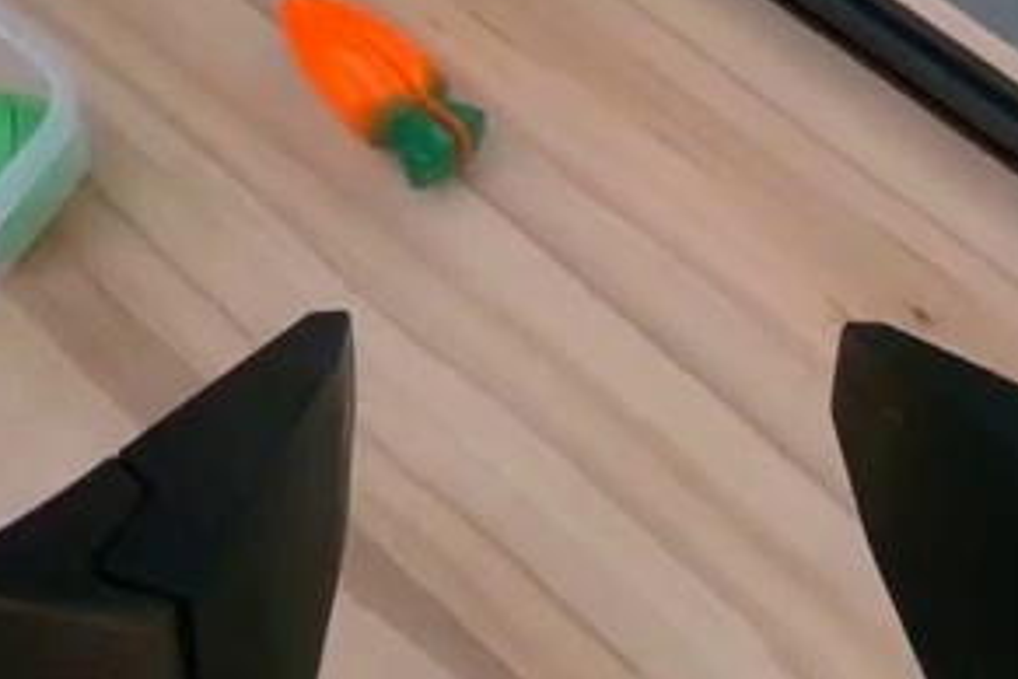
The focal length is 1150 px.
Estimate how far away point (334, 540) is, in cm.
9.4
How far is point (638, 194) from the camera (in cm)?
42.1
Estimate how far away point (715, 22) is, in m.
0.439
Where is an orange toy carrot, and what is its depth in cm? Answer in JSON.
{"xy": [379, 82], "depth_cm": 40.7}
